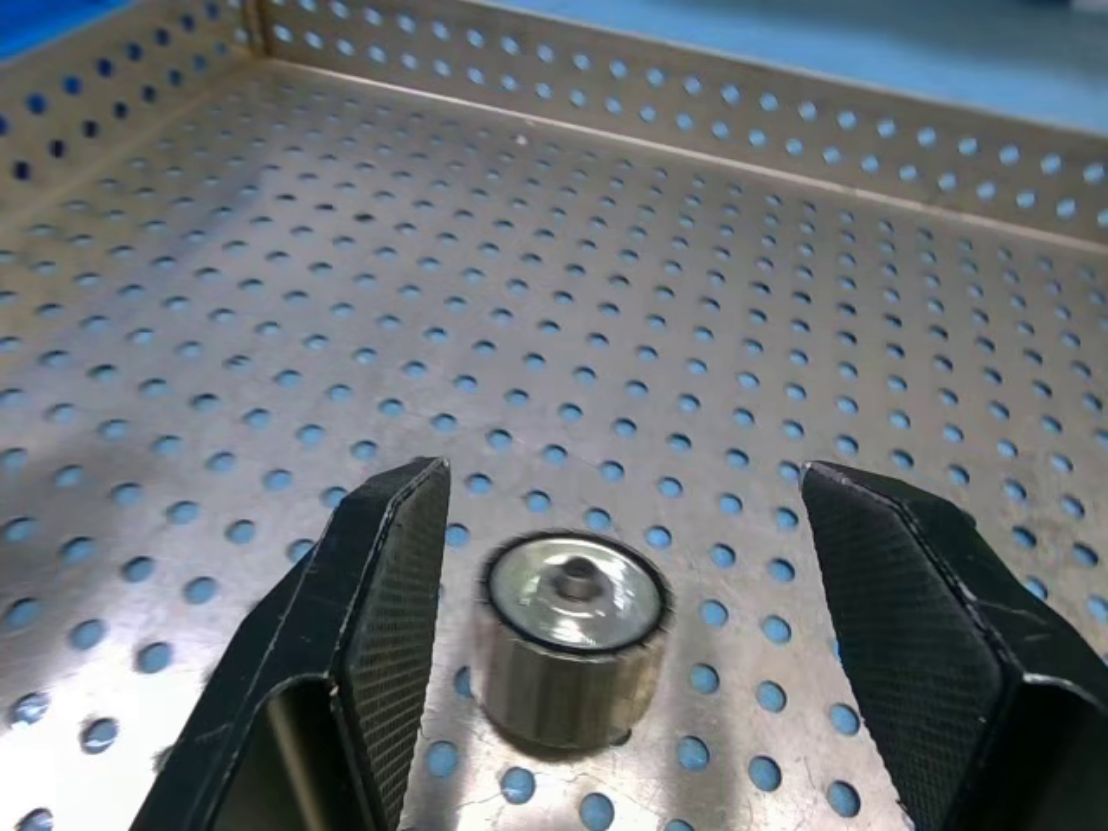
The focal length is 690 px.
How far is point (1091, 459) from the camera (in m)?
0.204
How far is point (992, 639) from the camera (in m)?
0.061
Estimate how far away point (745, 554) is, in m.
0.170
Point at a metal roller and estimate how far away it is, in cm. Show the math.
Pixel: (575, 613)
Endpoints: (546, 744), (588, 536)
Apparent size = √((588 - 546)² + (744 - 536)²) = 212 px
Real size ≈ 4.2 cm
Distance = focal length × real size / apparent size = 690 × 4.2 / 212 = 13.7 cm
